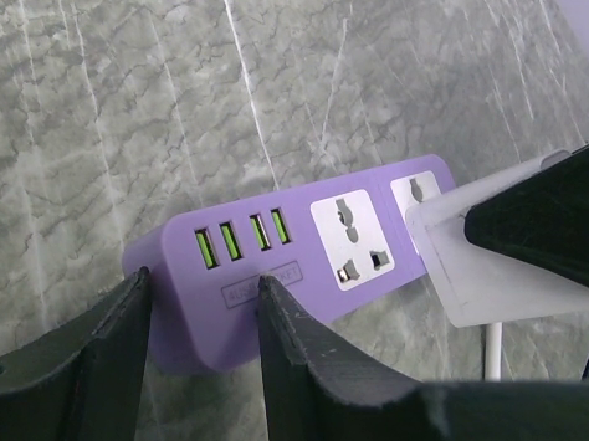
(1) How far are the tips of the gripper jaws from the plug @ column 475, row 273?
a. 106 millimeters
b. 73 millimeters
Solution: a
